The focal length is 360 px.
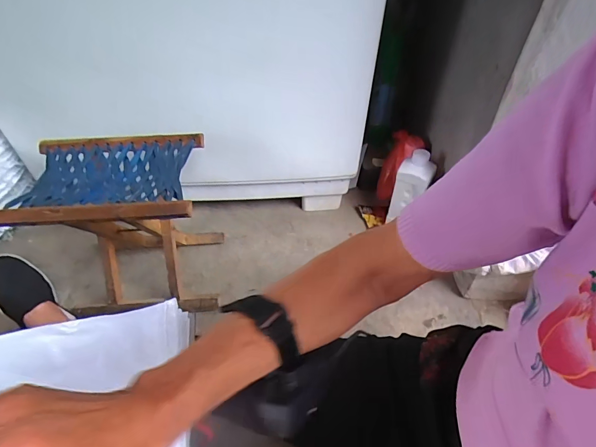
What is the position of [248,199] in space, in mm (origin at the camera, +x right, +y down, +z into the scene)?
(-122, -59, 897)

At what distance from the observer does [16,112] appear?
0.79m

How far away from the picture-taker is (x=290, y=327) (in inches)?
10.94

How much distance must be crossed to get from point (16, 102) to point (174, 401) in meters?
0.85

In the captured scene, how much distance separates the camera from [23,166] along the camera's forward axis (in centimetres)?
88.0

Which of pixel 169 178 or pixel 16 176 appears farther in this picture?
pixel 16 176

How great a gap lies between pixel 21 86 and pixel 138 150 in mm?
304

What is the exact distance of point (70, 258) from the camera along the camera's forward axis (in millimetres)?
898

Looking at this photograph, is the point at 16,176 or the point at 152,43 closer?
the point at 152,43

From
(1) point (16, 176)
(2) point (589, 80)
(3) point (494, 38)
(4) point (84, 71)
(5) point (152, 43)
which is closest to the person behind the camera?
(2) point (589, 80)

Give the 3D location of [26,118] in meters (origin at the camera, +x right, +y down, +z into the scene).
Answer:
(-0.598, -0.231, 0.800)

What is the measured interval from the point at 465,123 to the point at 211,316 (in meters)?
0.91

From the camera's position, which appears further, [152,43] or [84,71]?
[84,71]

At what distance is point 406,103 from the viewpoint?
1093 mm

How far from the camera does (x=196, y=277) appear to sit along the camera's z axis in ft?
2.63

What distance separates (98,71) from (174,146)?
19.7 centimetres

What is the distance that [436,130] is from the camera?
1.07m

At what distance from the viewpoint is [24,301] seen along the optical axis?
2.128ft

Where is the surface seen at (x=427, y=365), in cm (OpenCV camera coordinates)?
(14.1, 15.5, 38.6)

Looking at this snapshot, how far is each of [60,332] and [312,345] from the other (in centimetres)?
34.0

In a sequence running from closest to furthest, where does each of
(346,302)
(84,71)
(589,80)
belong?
(589,80) → (346,302) → (84,71)

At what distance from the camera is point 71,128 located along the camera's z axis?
31.61 inches

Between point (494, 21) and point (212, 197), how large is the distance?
2.849ft
